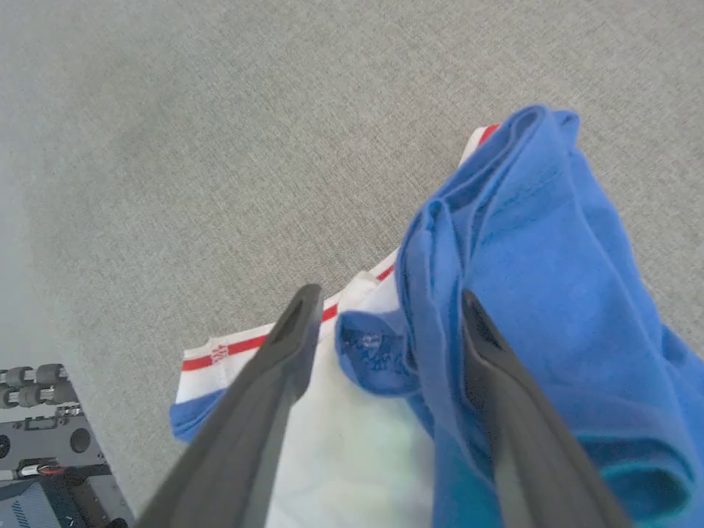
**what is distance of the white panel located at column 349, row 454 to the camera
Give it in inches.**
5.3 in

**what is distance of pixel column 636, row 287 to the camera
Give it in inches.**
4.8 in

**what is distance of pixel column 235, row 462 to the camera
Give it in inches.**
2.5 in

